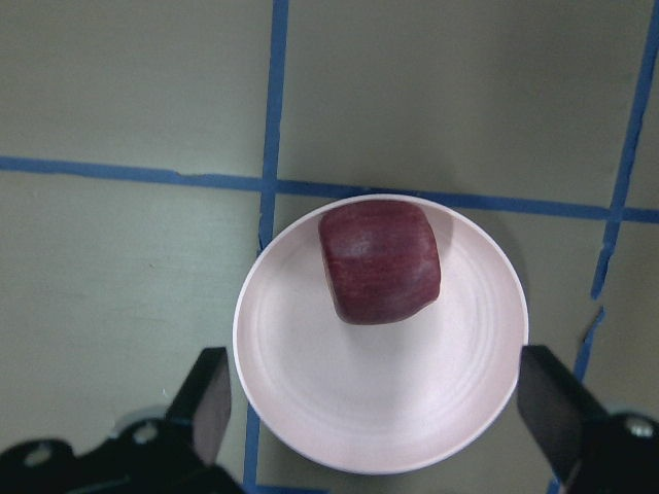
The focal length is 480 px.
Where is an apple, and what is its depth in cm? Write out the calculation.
Pixel: (381, 262)
Opposite edges: (371, 200), (391, 323)
Size in pixels = √((391 - 371)² + (323 - 200)²) = 125 px
Physical size ≈ 7.1 cm
Distance = focal length · physical size / size in pixels = 480 · 7.1 / 125 = 27.3 cm
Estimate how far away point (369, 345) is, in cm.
34.8
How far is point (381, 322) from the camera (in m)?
0.28
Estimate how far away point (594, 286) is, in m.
0.34
